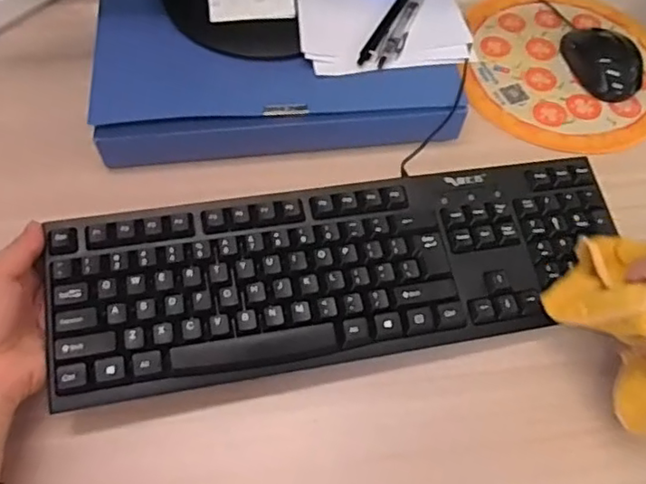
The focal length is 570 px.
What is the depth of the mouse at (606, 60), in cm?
55.9
